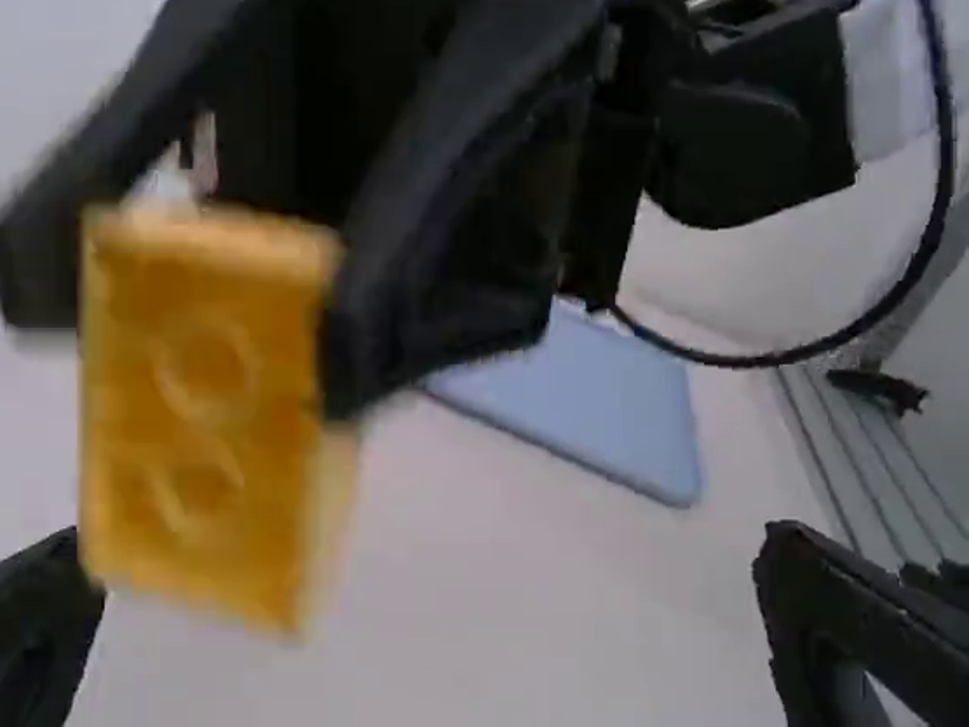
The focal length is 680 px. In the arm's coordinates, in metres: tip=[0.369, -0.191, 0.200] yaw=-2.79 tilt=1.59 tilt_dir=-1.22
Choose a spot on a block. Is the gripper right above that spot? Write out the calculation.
Block: pixel (197, 415)
Spot straight below the gripper: below the image
Offset right in the image ≈ -0.031 m
Offset up in the image ≈ -0.010 m (measured parallel to the ground, though from here the point appears above the landing spot)
Image right, in the arm's axes = (cos(yaw), sin(yaw)) = (cos(-2.79), sin(-2.79)) = (-0.939, -0.344)
Image up, in the arm's axes = (-sin(yaw), cos(yaw)) = (0.344, -0.939)
Move = offset right × image right + offset up × image up = -0.031 × (-0.939, -0.344) + (-0.010) × (0.344, -0.939) = (0.026, 0.020) m
Goal = tip + move = (0.369, -0.191) + (0.026, 0.020) = (0.395, -0.171) m
Distance to move = √(0.026² + 0.020²) = 0.033 m
Lined up (within 0.02 m)? 0.033 ≥ 0.02, so no
